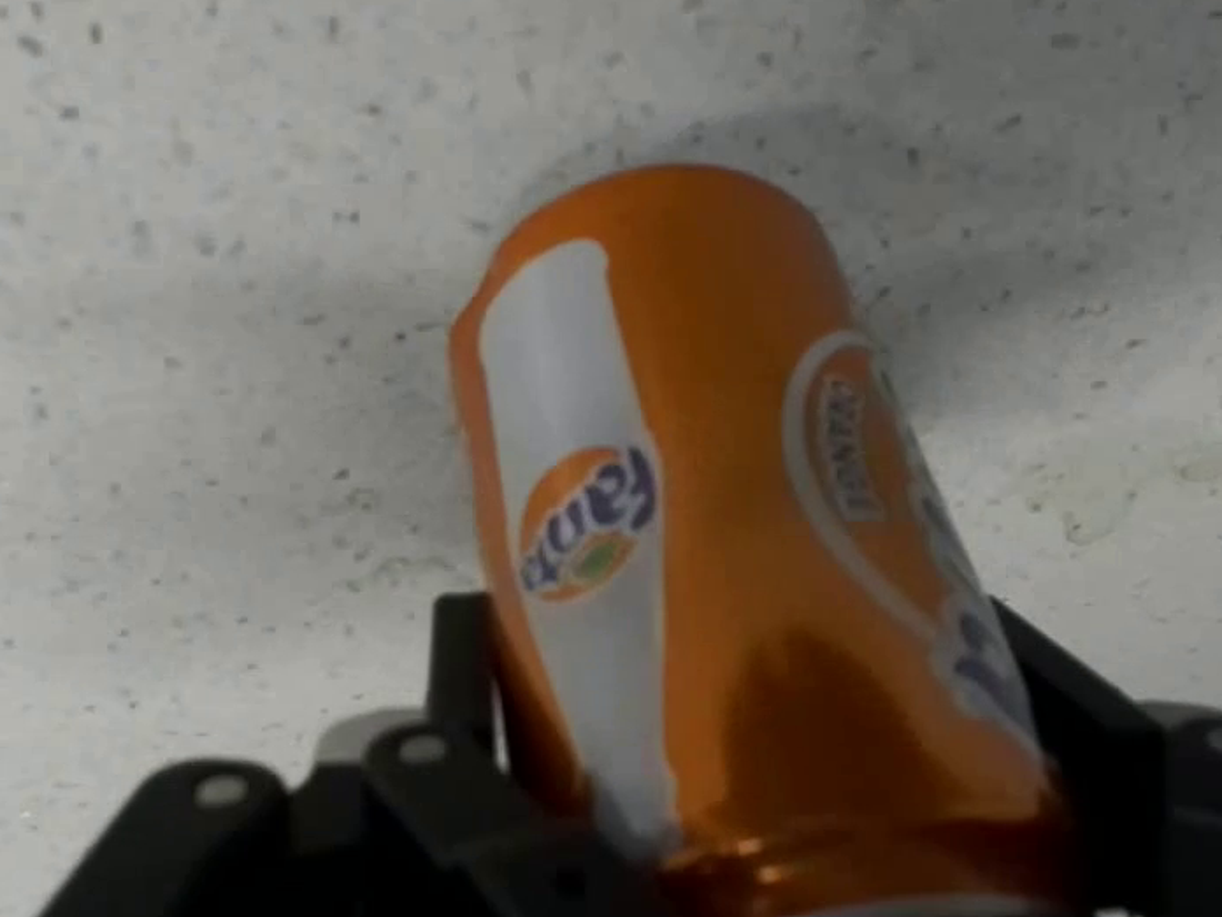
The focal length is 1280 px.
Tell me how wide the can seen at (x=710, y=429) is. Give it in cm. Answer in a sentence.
The physical width of the can seen at (x=710, y=429) comes out to 5.4 cm.

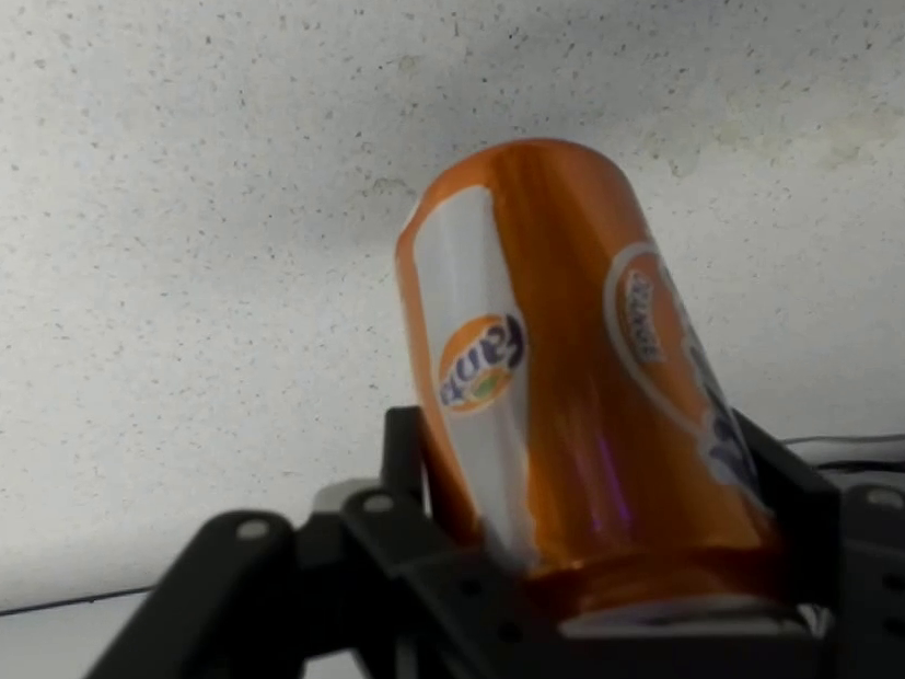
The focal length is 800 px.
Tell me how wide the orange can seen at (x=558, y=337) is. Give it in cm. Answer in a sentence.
The physical width of the orange can seen at (x=558, y=337) comes out to 5.4 cm.

